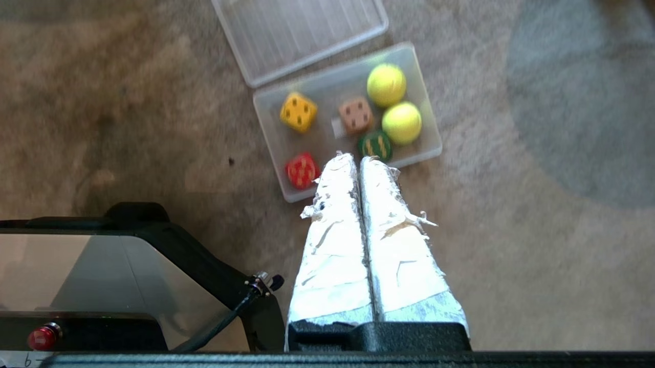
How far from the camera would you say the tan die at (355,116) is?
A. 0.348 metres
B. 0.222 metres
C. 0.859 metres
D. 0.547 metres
D.
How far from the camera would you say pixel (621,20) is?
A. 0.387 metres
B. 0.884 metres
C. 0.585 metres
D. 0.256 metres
C.
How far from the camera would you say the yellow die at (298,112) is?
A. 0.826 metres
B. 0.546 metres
B.
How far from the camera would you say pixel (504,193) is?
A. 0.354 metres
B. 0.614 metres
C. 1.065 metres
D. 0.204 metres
B.
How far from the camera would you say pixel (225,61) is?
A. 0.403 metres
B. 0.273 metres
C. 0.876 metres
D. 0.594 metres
D.
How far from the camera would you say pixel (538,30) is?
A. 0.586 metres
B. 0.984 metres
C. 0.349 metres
A.
